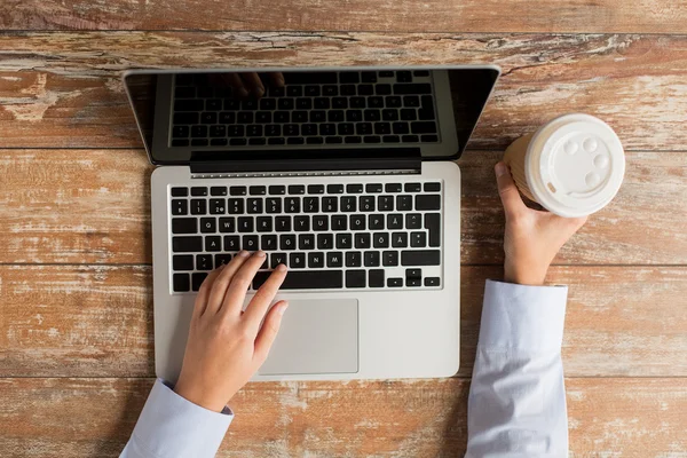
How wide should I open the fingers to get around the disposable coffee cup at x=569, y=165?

Approx. 0.092m.

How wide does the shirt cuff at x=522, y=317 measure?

Approx. 0.083m.

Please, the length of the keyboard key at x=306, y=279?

Approx. 0.090m.

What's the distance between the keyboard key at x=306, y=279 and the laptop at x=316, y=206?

Approx. 0.074m.

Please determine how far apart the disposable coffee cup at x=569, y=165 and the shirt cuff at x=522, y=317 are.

Approx. 0.176m.

